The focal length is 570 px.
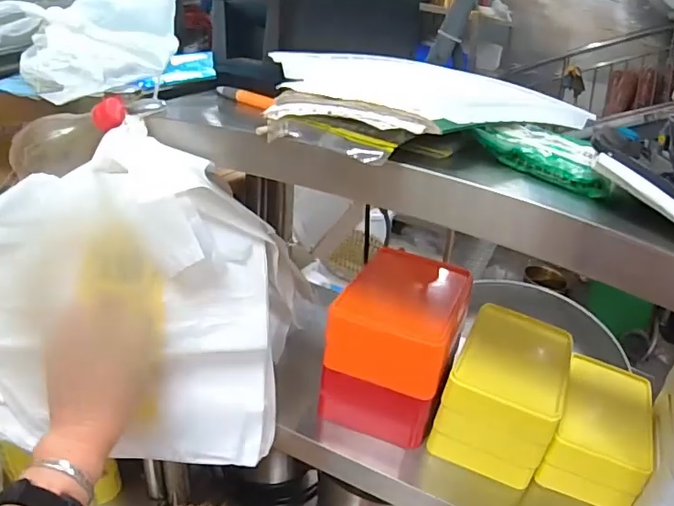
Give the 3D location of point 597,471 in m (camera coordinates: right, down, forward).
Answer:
(0.262, 0.195, 0.477)

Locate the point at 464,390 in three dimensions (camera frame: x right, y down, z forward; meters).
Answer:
(0.120, 0.122, 0.503)

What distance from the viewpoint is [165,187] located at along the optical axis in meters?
0.449

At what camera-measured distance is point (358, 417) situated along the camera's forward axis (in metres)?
0.558

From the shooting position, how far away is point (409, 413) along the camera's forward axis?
1.750 ft

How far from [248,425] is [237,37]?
388 millimetres

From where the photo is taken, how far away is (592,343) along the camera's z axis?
1840 millimetres

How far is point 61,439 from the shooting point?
1.247 feet

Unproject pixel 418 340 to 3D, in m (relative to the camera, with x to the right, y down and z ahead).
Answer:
(0.077, 0.081, 0.524)

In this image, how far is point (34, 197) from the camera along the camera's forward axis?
0.456 m

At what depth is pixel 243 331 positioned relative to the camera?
50.6cm

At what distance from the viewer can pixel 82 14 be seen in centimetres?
56.0

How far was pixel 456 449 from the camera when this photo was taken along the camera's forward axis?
20.67 inches
